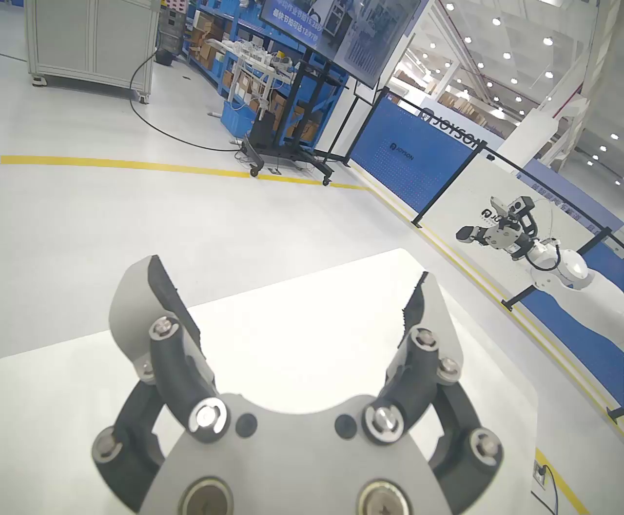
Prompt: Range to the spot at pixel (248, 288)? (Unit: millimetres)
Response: About 1206 millimetres

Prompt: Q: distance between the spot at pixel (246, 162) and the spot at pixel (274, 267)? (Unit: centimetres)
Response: About 139.6 centimetres

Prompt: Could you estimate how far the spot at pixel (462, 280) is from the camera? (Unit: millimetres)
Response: About 2549 millimetres

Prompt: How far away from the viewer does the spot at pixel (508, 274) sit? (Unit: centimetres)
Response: About 256.1 centimetres

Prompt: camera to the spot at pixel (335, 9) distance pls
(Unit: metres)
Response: About 1.604 metres

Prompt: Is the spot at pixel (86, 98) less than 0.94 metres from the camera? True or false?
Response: False

